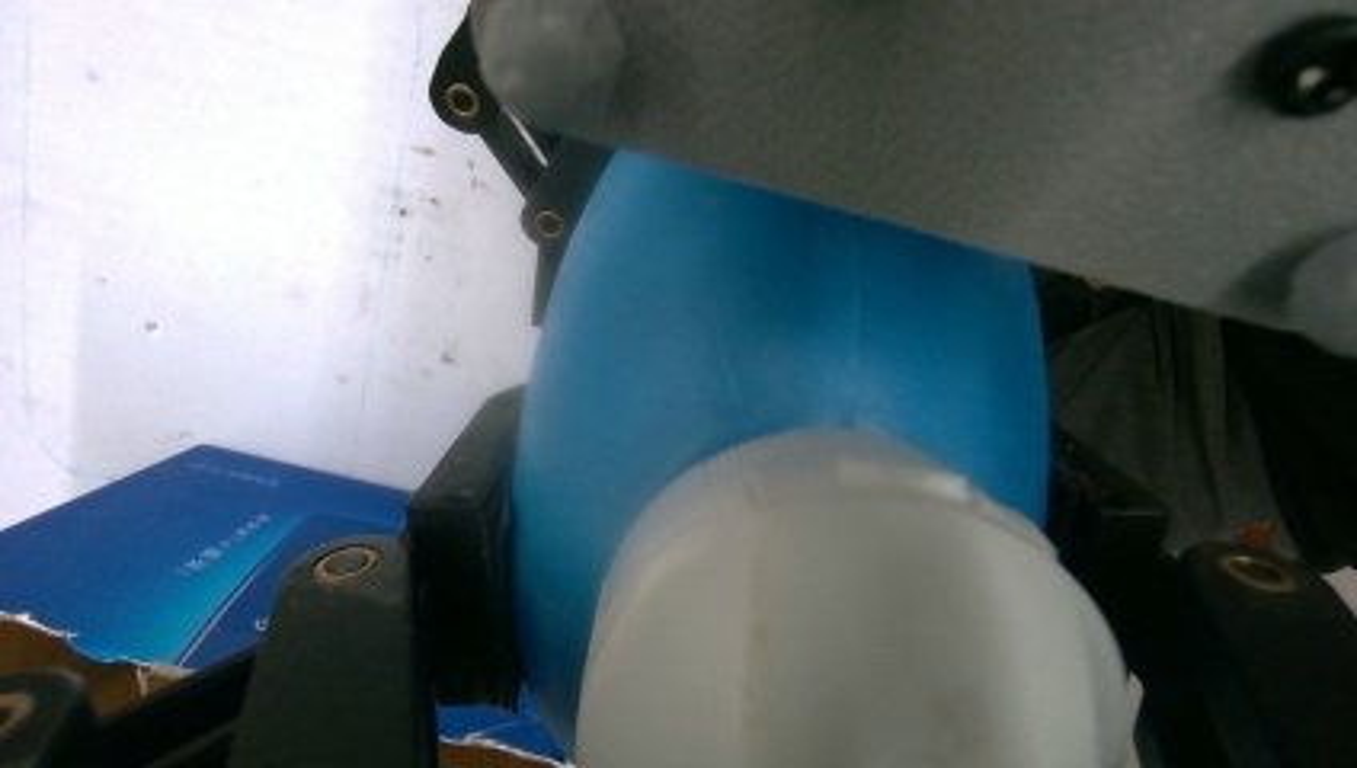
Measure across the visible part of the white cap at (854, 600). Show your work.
Real size: about 4.0 cm
Endpoints: (600, 600), (1089, 600)
Size in the image = 1089 - 600 = 489 px
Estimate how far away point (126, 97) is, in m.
0.333
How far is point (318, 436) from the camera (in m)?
0.374
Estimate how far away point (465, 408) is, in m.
0.369
